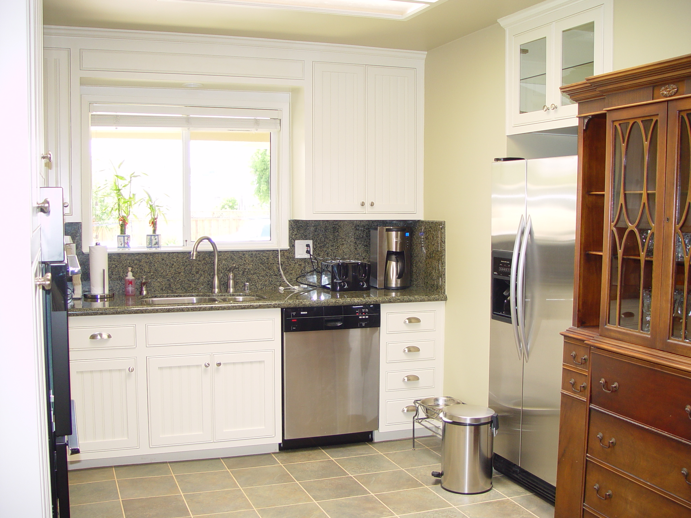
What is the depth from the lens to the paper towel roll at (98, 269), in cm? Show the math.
Edge pixels: (98, 244), (99, 294)
Actual span across the view ~ 29.4 cm
Span in pixels = sqrt((99 - 98)**2 + (294 - 244)**2) = 50 px
Focal length ~ 610 px
Distance = focal length * actual span / span in pixels = 610 * 29.4 / 50 = 358.7 cm
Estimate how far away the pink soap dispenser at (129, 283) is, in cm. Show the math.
Edge pixels: (129, 267), (130, 296)
Actual span across the view ~ 17.8 cm
Span in pixels = sqrt((130 - 129)**2 + (296 - 267)**2) = 29 px
Distance = focal length * actual span / span in pixels = 610 * 17.8 / 29 = 374.4 cm
